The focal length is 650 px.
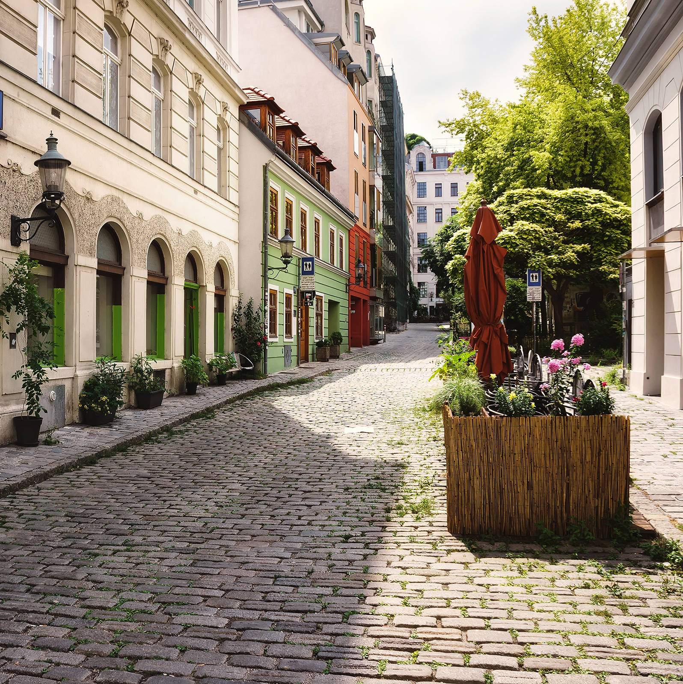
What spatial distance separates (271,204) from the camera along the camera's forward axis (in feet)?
65.2

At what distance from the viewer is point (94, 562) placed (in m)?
4.66

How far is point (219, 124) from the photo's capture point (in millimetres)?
17688

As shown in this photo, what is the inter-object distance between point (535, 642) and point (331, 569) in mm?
1530

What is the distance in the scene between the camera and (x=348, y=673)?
3.14 m

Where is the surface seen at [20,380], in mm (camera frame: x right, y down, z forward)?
(-4446, 533, 8953)

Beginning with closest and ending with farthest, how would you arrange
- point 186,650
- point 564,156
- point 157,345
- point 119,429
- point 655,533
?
point 186,650
point 655,533
point 119,429
point 157,345
point 564,156

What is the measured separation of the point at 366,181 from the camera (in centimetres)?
3831

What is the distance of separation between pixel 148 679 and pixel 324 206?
24.5 metres

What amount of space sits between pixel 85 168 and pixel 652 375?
477 inches

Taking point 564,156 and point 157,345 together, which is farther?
point 564,156

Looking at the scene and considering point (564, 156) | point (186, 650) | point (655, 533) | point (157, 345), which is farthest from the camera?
point (564, 156)

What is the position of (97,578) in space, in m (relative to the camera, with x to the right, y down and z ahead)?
(-1.65, 1.59, 4.36)

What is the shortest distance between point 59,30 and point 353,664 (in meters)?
10.7

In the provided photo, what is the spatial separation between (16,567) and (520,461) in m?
3.82

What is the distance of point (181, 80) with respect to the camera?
48.6 feet

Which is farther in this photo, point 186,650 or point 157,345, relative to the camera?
point 157,345

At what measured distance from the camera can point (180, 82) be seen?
14805mm

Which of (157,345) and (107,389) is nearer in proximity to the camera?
(107,389)

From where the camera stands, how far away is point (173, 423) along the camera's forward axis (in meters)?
10.8

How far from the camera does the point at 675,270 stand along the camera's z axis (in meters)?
12.5

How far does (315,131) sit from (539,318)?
1430 cm

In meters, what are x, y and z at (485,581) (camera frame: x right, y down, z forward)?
(0.95, 1.57, 4.25)
